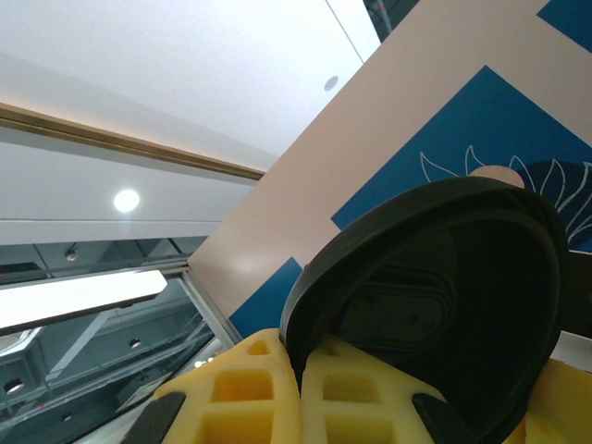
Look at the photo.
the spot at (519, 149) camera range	0.65 meters
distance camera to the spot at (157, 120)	2.06 meters
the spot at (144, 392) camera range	4.90 meters
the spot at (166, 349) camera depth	5.15 meters
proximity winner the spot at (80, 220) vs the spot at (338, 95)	the spot at (338, 95)
